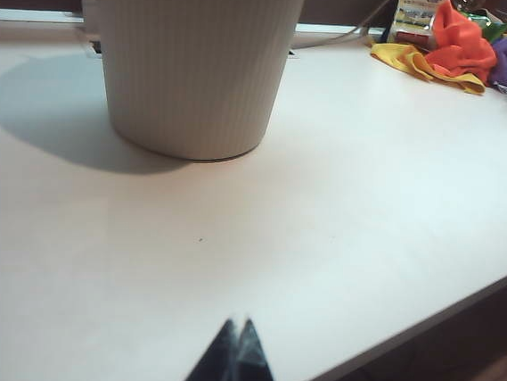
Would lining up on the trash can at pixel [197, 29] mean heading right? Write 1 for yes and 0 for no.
0
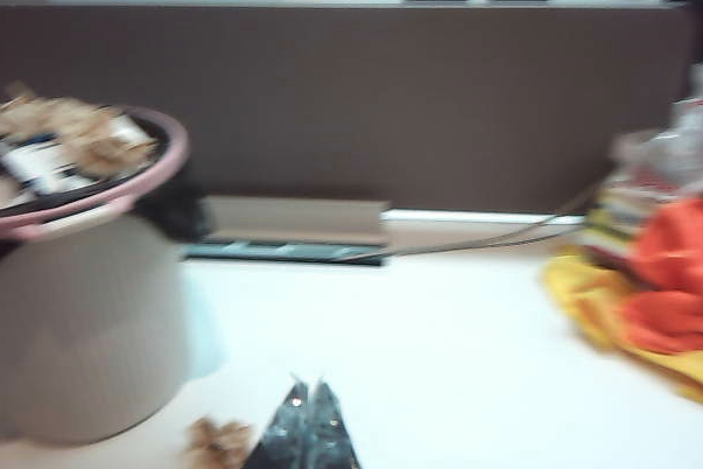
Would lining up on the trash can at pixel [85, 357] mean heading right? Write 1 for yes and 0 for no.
0
